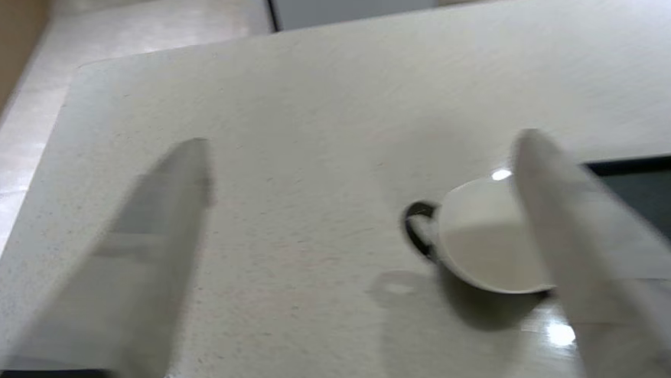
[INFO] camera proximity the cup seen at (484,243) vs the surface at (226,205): cup seen at (484,243)
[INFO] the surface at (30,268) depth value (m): 0.473
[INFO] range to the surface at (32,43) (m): 2.295
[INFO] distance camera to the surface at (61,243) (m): 0.489
